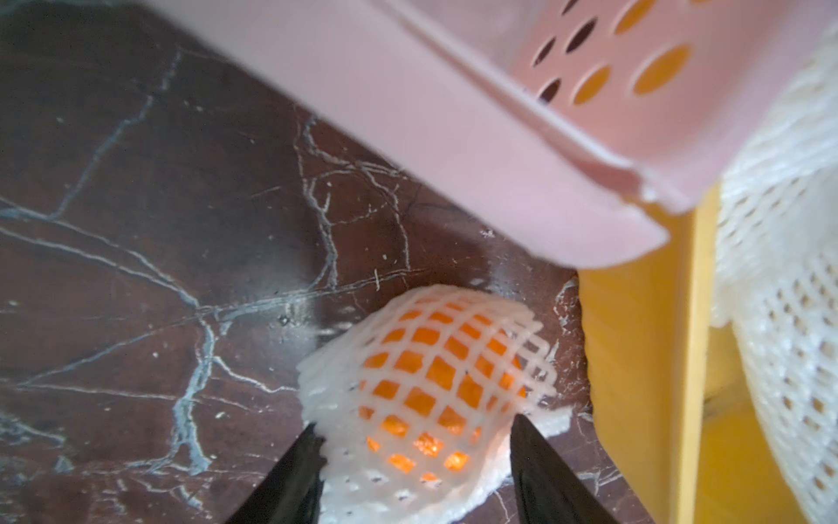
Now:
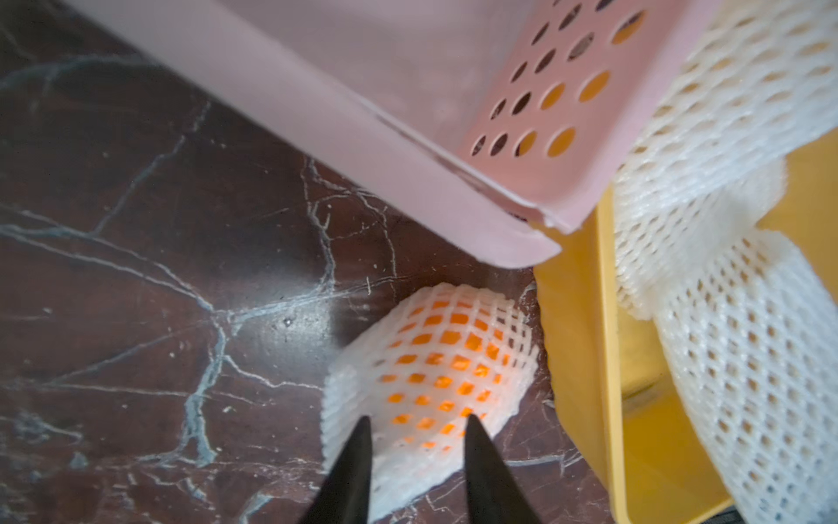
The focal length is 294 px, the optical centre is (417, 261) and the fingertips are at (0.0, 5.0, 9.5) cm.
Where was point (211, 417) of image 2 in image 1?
[203, 422]
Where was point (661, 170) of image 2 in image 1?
[782, 126]
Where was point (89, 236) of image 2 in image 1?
[51, 219]
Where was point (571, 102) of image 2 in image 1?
[675, 9]
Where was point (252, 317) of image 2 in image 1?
[244, 314]
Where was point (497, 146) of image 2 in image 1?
[545, 97]
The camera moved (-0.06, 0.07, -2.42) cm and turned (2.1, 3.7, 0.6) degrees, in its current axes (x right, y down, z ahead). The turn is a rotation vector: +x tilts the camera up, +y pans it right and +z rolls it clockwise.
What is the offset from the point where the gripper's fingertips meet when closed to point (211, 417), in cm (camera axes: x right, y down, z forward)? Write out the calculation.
Same point in image 1: (203, 422)
Lens distortion: small
Without the rotation = (203, 422) rotated by (-2.1, -3.7, -0.6) degrees = (169, 448)
Shift in x = 169 − 211 = -42 px
Pixels from centre = 169 − 417 = -248 px
Depth = (focal length × move right − pixels from centre × move ahead) / shift = (294 × (-0.06) − (-248) × (-2.42)) / (-42) = (-17.64 − 600.16) / (-42) = -617.8 / (-42) = 14.7 cm
Right of the camera ≈ -10.4 cm
Down from the camera ≈ 7.3 cm
Offset = (right, down, depth) − fingertips = (-10.4, 7.3, 14.7) − (0.0, 5.0, 9.5) = (-10.4, 2.3, 5.2) cm
Is that point where the fingertips would close? no
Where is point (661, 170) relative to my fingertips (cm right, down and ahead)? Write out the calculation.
Same point in image 1: (782, 126)
Lens distortion: small
Without the rotation = (782, 126) rotated by (-2.1, -3.7, -0.6) degrees = (731, 145)
Shift in x = 731 − 661 = 70 px
Pixels from centre = 731 − 417 = 314 px
Depth = (focal length × move right − pixels from centre × move ahead) / shift = (294 × (-0.06) − 314 × (-2.42)) / 70 = (-17.64 − (-759.88)) / 70 = 742.24 / 70 = 10.6 cm
Right of the camera ≈ 8.8 cm
Down from the camera ≈ -3.1 cm
Offset = (right, down, depth) − fingertips = (8.8, -3.1, 10.6) − (0.0, 5.0, 9.5) = (8.8, -8.1, 1.1) cm
Is that point where the fingertips would close? no
